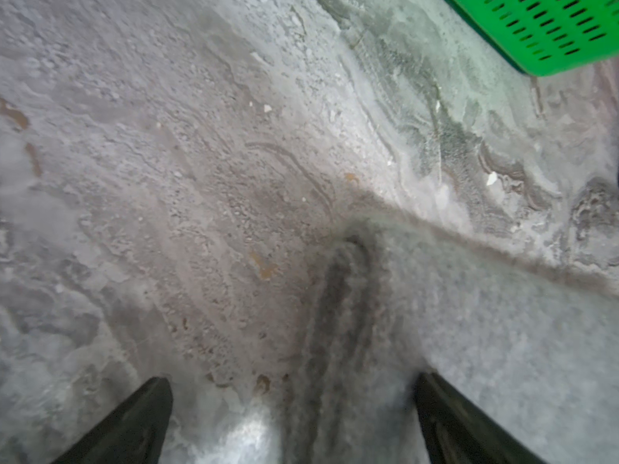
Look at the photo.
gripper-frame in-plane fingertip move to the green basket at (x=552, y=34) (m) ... right: 0.152, up: 0.118
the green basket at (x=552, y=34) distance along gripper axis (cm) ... 12.4
